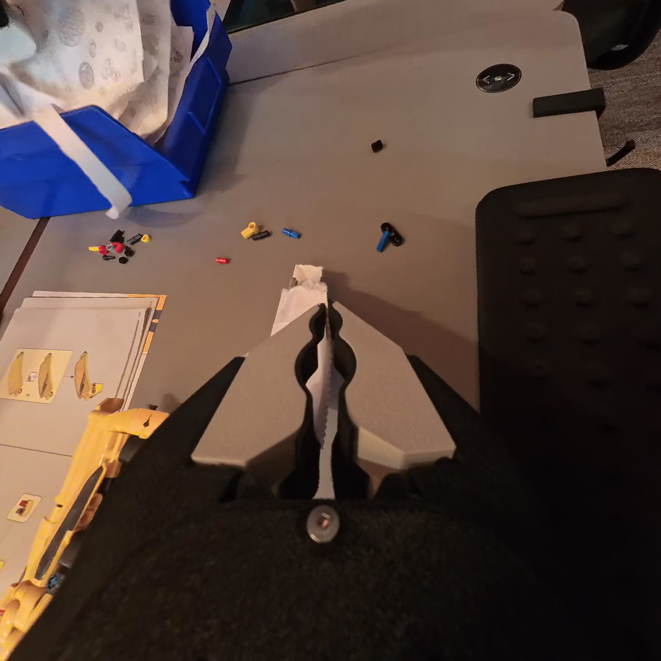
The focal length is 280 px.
Distance of pixel 143,210 from the lens? -> Approximately 12.3 in.
Distance of pixel 644,66 from the lens? -> Approximately 39.8 in.
Distance of pixel 73,31 from the lens? -> Approximately 9.9 in.
Distance of pixel 369,401 from the lens? -> Approximately 3.1 in.
Distance of pixel 336,59 from the lens? -> Approximately 12.2 in.
Distance of pixel 404,471 from the lens? -> Approximately 2.5 in.
